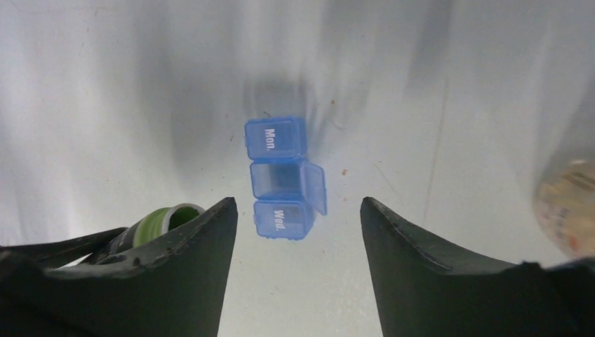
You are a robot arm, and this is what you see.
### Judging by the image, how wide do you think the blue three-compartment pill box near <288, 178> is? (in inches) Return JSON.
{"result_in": 2.2}

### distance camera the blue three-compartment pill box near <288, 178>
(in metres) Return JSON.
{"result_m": 0.217}

